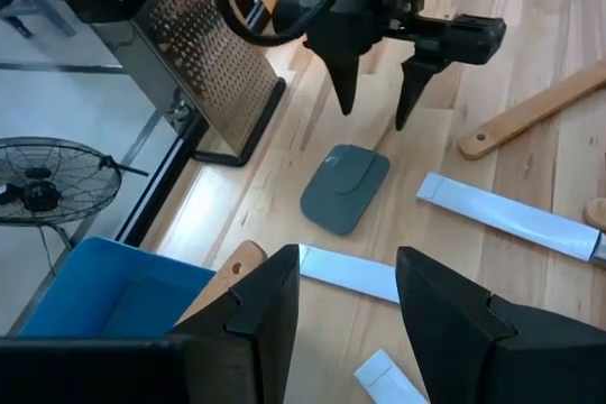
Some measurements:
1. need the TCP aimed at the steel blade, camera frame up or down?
down
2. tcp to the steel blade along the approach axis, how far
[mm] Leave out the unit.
164
